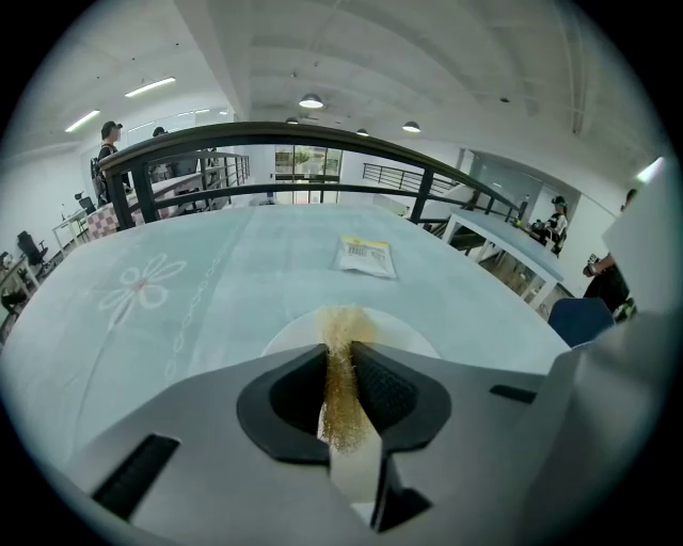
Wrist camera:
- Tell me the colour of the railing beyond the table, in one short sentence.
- The railing is black.
- How far off is the plate at (411, 338) from whoever took this picture?
- 0.135 m
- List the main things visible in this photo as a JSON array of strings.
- ["gripper", "tan bristly object", "white plate", "small packet", "table with tablecloth", "railing", "people", "ceiling lights", "chairs", "window"]
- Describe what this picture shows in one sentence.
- A fisheye view shows a gripper holding a tan, bristly object over a white plate on a cloth-covered table, with a small packet nearby and people in the large white room beyond a railing.
